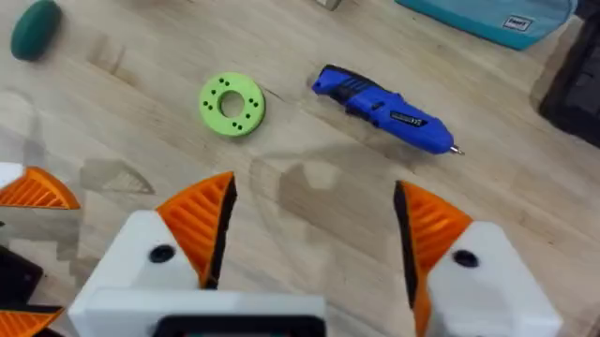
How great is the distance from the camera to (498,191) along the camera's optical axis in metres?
0.50

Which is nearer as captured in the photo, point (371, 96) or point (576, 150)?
point (371, 96)

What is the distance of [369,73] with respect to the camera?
492 millimetres

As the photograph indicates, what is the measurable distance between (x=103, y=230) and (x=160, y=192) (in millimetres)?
100

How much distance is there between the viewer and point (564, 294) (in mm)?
503

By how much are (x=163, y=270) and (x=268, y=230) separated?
369 millimetres

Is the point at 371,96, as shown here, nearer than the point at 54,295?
Yes

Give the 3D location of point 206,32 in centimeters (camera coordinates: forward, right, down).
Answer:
(48.8, -13.8, -18.7)

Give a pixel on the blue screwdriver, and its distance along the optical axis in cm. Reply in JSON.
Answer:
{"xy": [384, 110], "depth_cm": 45.3}

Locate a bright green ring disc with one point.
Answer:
(231, 103)

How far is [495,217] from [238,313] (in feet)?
1.62

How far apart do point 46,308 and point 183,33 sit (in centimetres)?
36.9

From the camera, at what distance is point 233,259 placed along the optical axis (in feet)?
1.63

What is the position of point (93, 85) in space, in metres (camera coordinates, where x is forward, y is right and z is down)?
(0.487, -0.300, -0.111)

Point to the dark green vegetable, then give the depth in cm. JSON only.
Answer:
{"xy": [37, 30], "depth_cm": 45.9}

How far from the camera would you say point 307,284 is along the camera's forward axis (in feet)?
1.64

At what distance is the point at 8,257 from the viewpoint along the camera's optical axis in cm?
46.7

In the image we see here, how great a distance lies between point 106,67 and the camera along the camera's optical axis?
1.596 feet

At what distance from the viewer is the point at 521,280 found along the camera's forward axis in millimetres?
127
